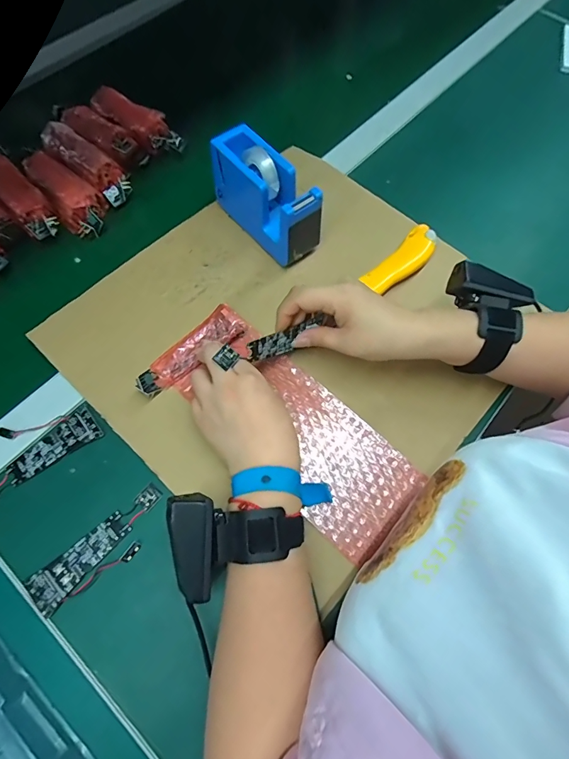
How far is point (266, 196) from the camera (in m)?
0.390
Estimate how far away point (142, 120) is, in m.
0.480
